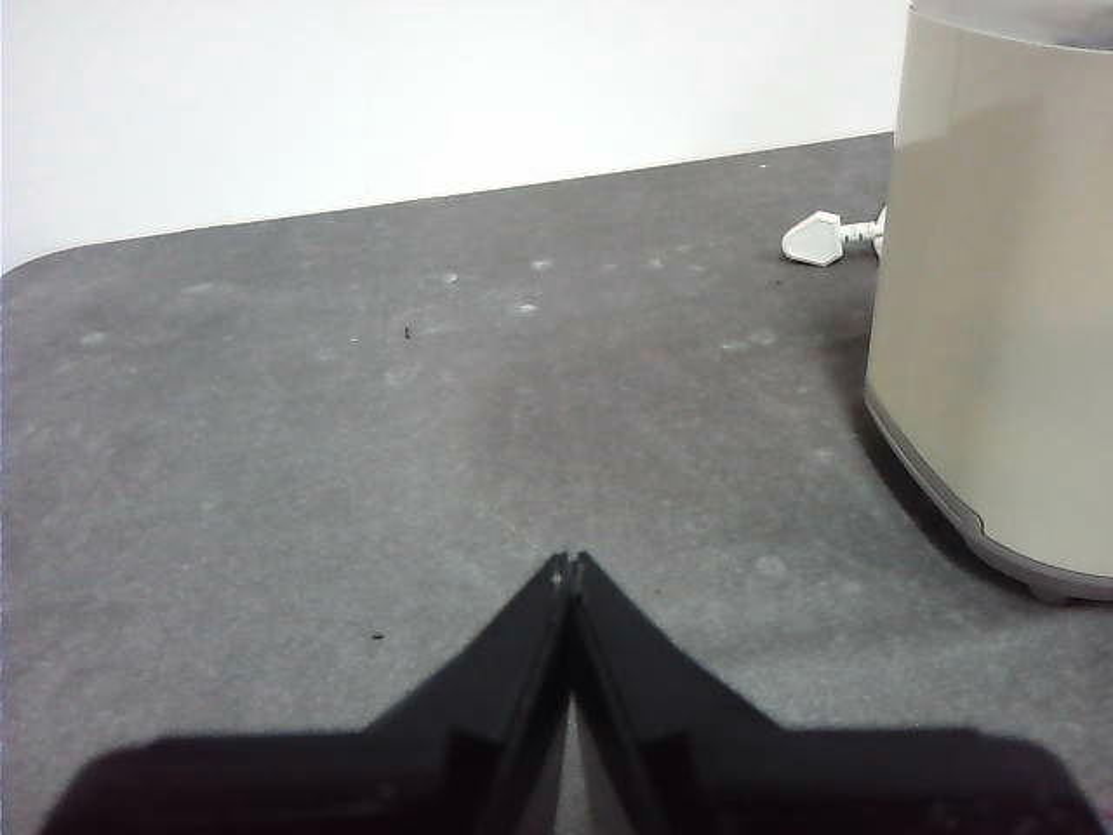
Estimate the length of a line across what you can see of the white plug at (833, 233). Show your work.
Physical span: about 3.0 cm
Endpoints: (832, 213), (836, 262)
Apparent span = sqrt((836 - 832)^2 + (262 - 213)^2) = 49 px
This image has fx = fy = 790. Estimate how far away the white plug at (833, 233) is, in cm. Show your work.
Distance = focal length * physical span / apparent span = 790 * 3.0 / 49 = 48.4 cm
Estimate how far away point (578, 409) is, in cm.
39.4
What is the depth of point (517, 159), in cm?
70.0
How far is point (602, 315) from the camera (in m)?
0.48
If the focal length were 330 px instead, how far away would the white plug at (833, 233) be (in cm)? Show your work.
Distance = focal length * physical span / apparent span = 330 * 3.0 / 49 = 20.2 cm
